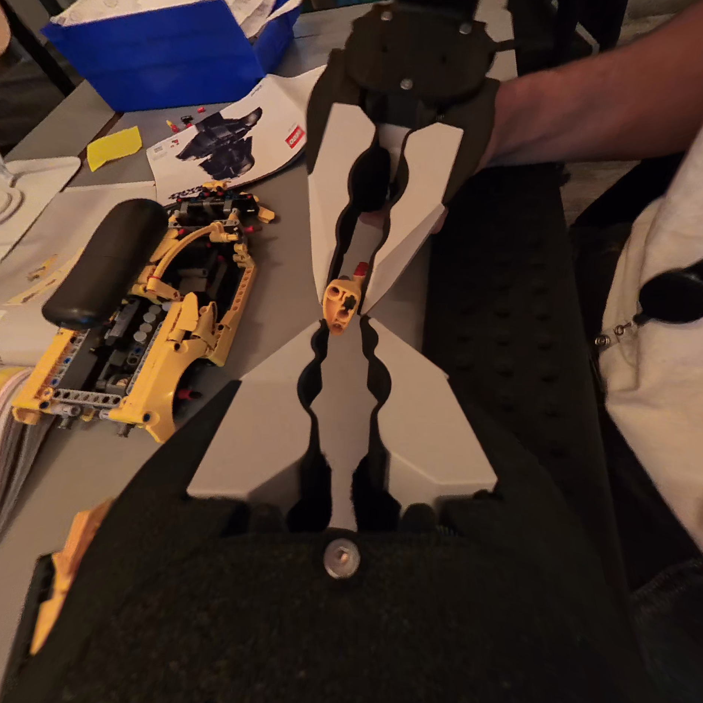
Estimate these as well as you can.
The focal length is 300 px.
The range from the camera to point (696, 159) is 7.0 inches.
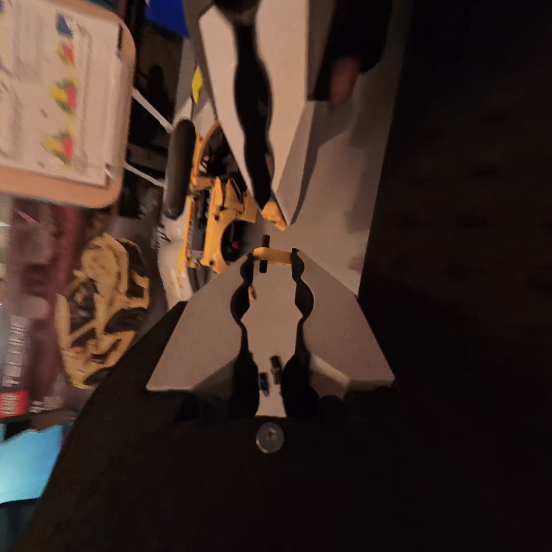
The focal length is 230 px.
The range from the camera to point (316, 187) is 7.8 inches.
